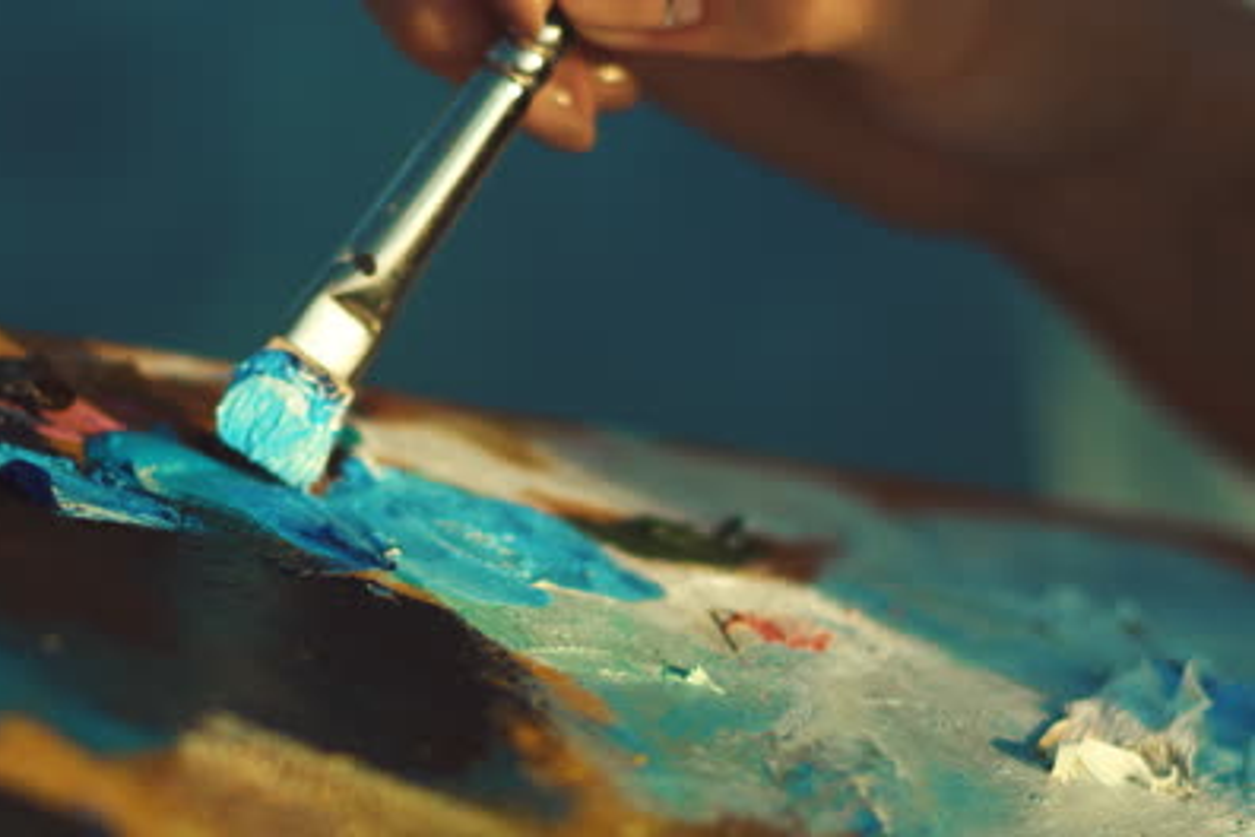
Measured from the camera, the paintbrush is 0.279 m away.
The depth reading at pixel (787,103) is 0.408 m.
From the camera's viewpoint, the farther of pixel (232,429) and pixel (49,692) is pixel (232,429).
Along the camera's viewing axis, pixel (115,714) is 0.205 m out.
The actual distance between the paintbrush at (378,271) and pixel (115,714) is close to 0.091 m.
